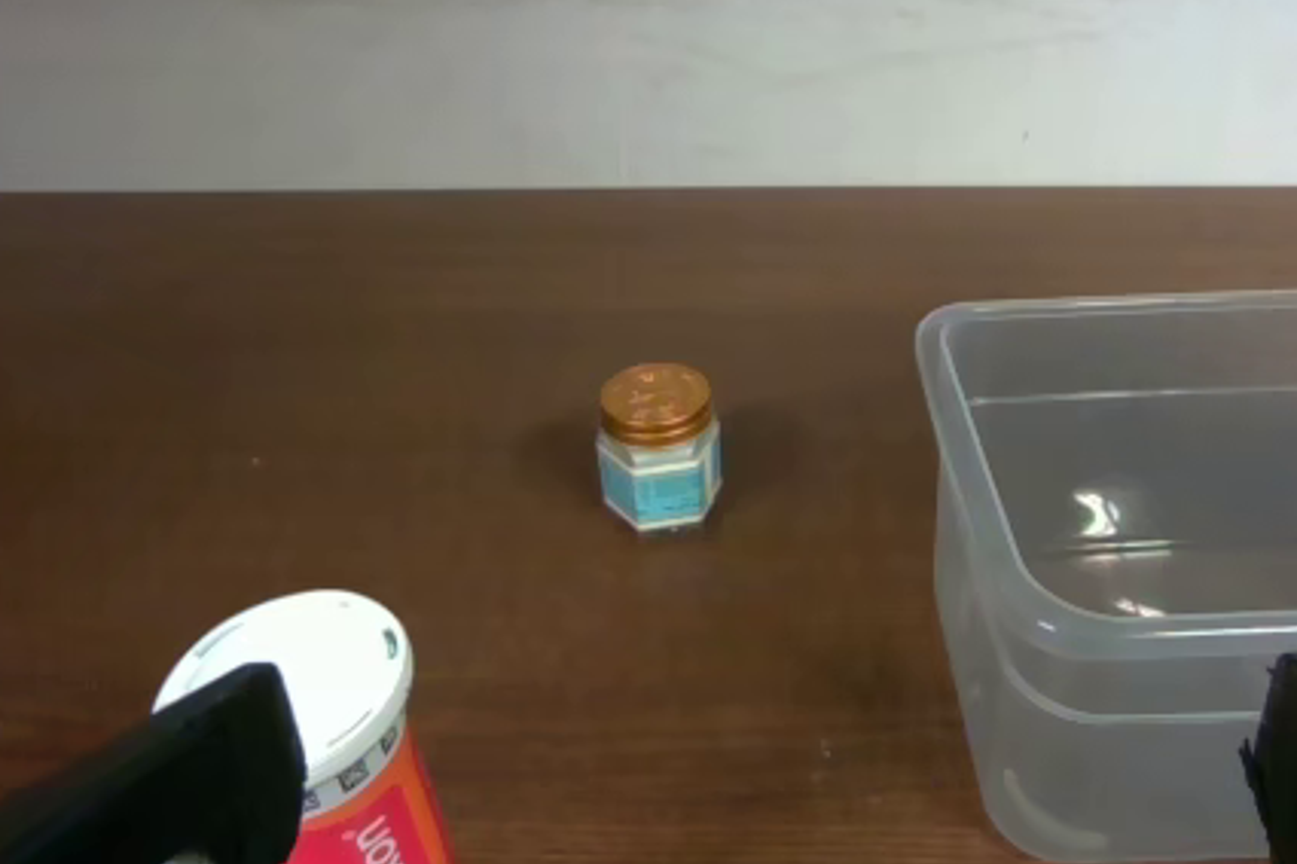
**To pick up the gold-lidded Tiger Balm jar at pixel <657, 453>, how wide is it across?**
1.6 inches

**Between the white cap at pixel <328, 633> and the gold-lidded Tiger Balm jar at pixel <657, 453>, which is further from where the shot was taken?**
the gold-lidded Tiger Balm jar

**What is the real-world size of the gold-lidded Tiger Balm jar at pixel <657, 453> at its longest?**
2.3 inches

